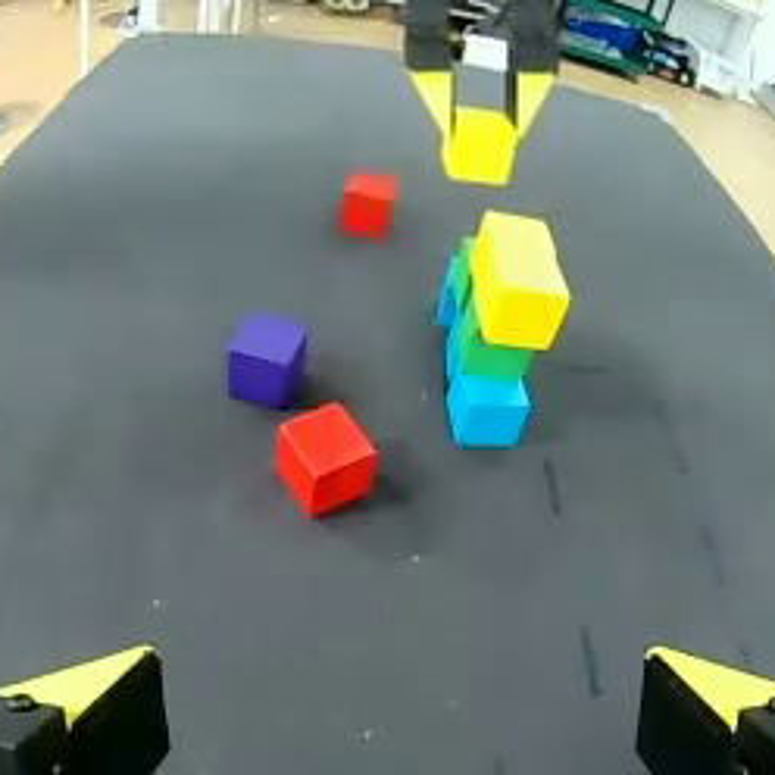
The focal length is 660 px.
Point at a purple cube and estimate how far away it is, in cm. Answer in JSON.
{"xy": [264, 357], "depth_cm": 28.8}
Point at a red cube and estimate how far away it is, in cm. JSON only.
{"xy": [326, 457], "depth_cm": 26.1}
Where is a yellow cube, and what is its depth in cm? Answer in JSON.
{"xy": [514, 264], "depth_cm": 27.2}
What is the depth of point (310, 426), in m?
0.269
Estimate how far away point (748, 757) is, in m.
0.068
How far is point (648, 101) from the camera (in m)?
3.367
